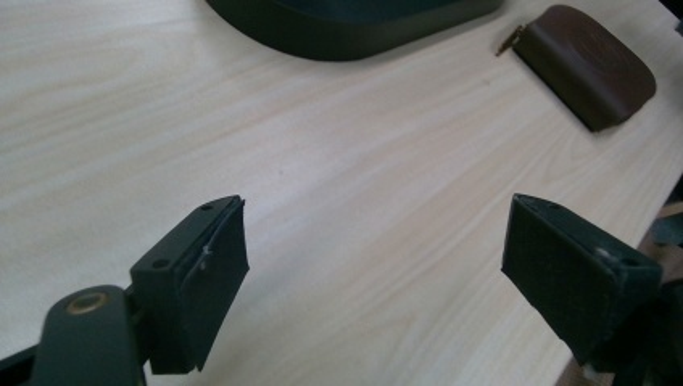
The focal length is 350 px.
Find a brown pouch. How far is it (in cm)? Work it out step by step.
Location: (585, 66)
Endpoints: (528, 22), (635, 110)
Span in pixels = sqrt((635 - 528)^2 + (110 - 22)^2) = 139 px
True span: about 10.1 cm
Depth = focal length * true span / span in pixels = 350 * 10.1 / 139 = 25.4 cm
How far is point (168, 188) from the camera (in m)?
0.15
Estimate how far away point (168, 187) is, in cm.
14.7
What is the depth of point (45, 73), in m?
0.15
